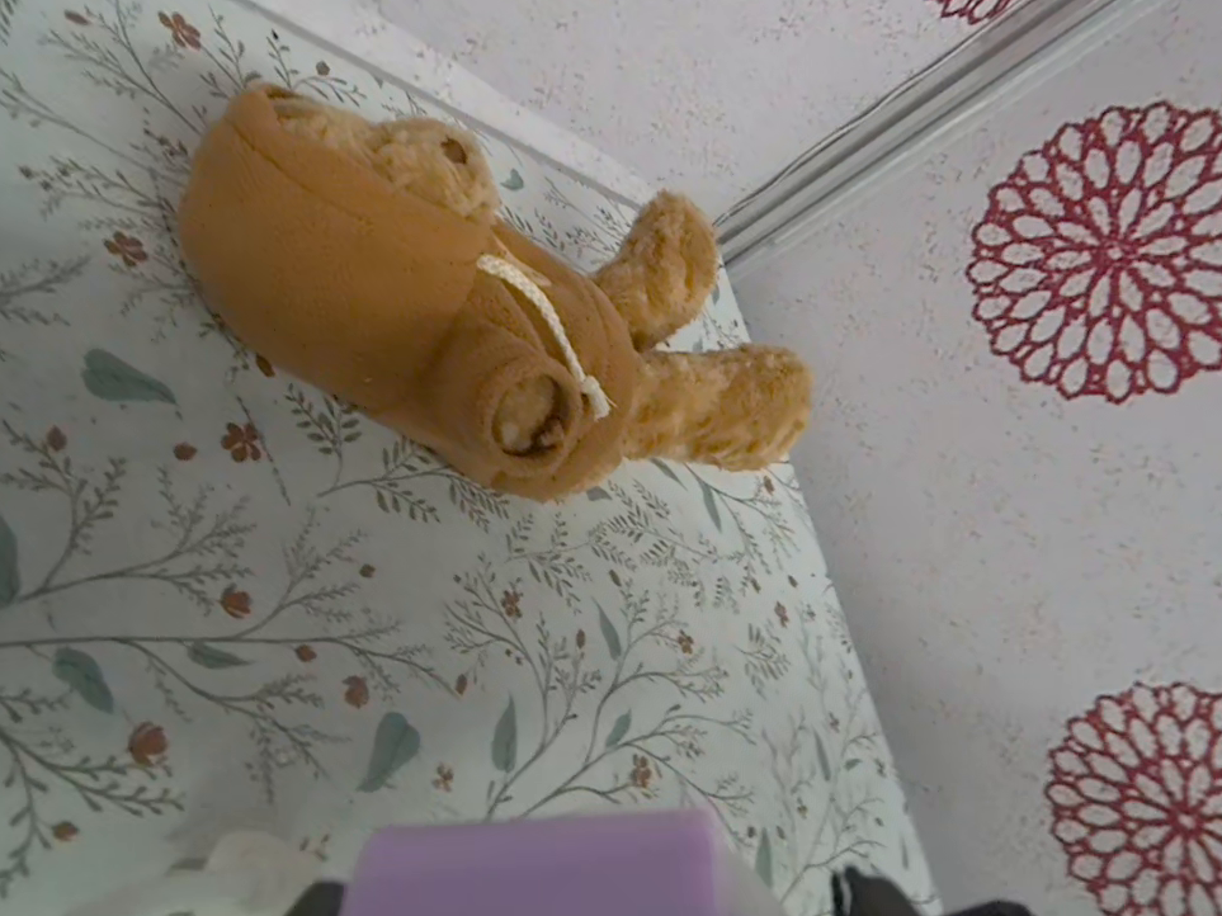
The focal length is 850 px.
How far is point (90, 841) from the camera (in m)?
0.239
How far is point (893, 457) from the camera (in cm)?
73.0
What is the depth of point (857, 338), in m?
0.759
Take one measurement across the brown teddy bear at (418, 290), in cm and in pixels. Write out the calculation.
Actual span ≈ 29.6 cm
Opposite edges: (180, 217), (809, 410)
Apparent span = sqrt((809 - 180)^2 + (410 - 217)^2) = 658 px
